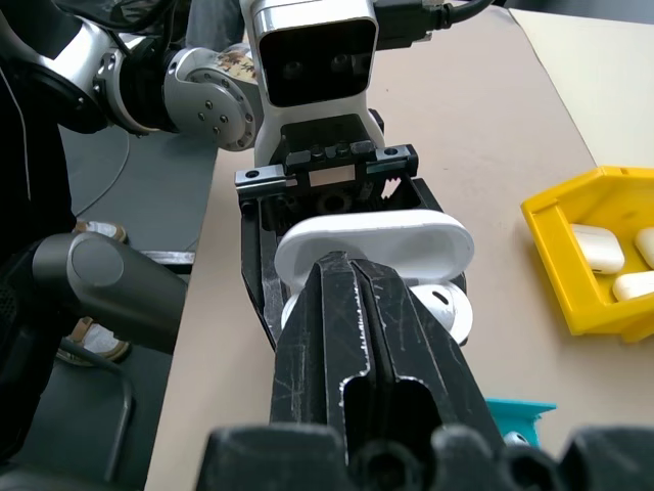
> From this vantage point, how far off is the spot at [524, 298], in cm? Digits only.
30.7
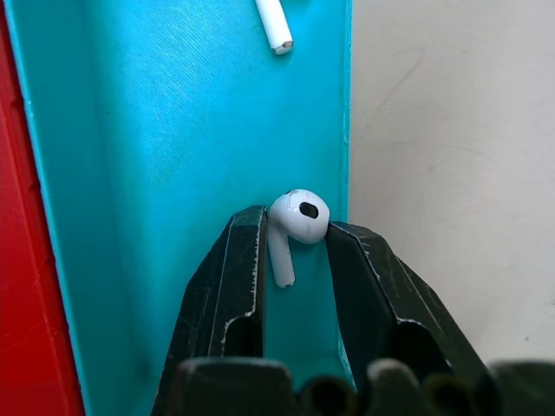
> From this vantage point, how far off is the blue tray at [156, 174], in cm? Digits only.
10.0
